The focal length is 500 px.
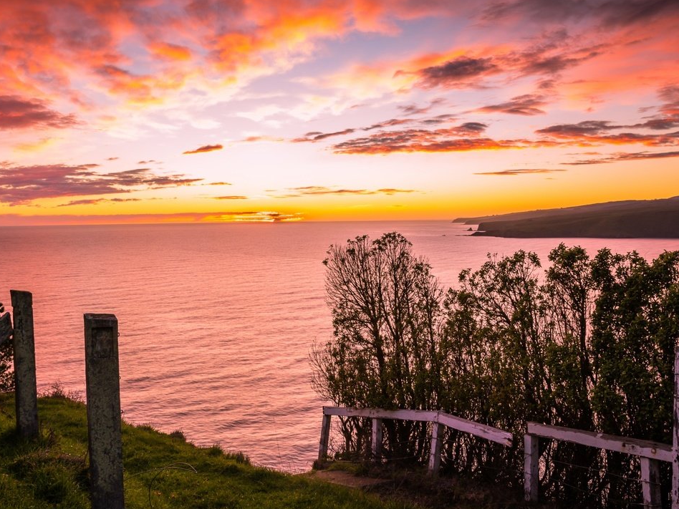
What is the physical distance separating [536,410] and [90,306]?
67.8 m

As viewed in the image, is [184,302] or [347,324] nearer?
[347,324]

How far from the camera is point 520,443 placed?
13351 millimetres

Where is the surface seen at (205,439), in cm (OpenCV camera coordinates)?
(-757, 1047, 2786)

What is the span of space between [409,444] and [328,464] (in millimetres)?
3141

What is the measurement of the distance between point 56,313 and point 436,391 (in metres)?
58.6

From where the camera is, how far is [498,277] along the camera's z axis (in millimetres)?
14227

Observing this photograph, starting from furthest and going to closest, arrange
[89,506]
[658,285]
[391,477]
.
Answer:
1. [391,477]
2. [658,285]
3. [89,506]

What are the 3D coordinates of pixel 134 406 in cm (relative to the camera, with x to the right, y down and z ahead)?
(-1357, 1007, 3259)

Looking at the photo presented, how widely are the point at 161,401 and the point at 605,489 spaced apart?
2878 cm

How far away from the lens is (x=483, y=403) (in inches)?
565

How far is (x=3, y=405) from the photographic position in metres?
11.3

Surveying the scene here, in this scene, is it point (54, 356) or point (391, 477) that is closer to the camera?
point (391, 477)

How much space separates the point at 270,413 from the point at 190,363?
43.2 feet

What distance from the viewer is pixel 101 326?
5267 mm

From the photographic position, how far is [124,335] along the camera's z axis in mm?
52559

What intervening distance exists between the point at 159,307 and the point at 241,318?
1384cm

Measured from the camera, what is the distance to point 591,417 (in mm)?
11864

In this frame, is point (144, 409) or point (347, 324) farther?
point (144, 409)

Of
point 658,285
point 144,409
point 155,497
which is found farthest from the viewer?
point 144,409

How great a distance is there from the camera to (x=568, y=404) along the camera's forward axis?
12.0m

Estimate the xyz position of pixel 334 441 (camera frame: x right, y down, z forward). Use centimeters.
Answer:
(-30, 1156, 3078)

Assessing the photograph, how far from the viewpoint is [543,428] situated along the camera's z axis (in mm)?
11129
